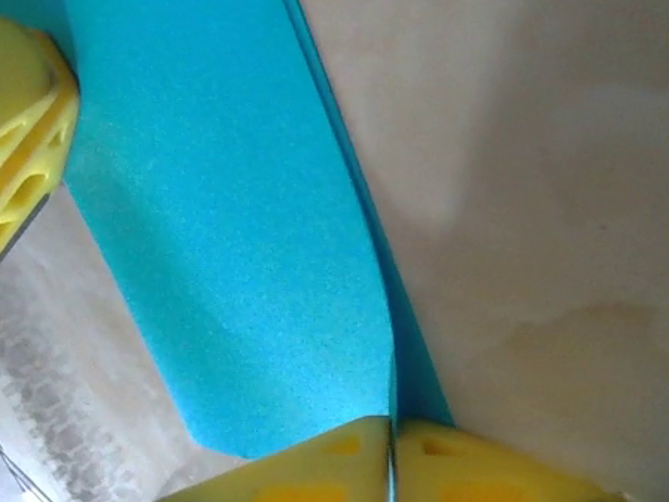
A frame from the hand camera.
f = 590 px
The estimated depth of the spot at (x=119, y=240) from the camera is 14.2 centimeters.
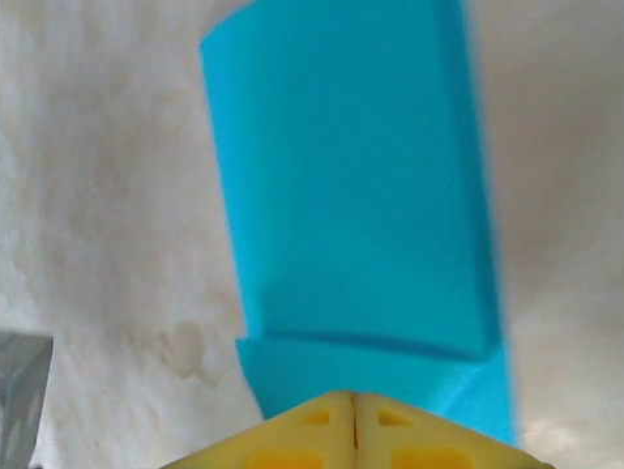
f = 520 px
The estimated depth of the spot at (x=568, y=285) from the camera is 10.1 centimeters.
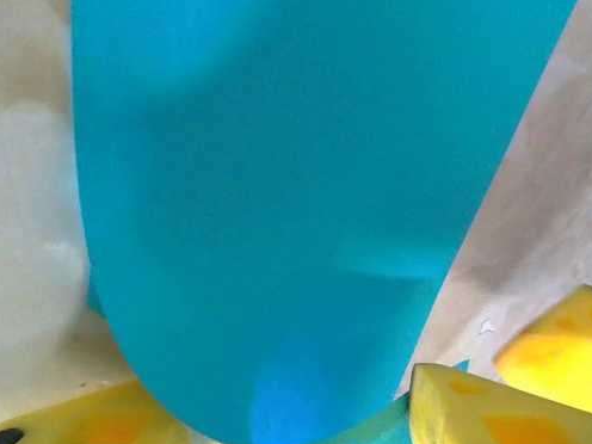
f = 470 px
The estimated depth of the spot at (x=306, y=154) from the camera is 7.8 centimeters.
